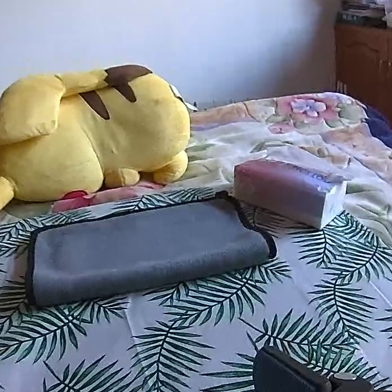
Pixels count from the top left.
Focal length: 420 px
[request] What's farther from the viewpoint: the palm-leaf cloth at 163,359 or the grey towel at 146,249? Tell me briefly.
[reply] It would be the grey towel.
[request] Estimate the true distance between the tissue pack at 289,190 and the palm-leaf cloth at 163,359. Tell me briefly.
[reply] They're about 318 millimeters apart.
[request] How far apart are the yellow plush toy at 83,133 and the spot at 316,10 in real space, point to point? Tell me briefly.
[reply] The distance is about 1574 millimeters.
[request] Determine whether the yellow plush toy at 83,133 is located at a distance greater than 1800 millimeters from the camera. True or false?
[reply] false
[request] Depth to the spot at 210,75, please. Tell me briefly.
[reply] It's roughly 1813 millimeters from the lens.
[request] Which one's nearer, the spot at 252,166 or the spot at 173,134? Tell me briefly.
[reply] The nearer one is the spot at 252,166.
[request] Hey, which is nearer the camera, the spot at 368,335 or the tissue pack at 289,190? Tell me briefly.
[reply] The spot at 368,335 sits closer.
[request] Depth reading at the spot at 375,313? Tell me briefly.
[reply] 415 millimeters, roughly.
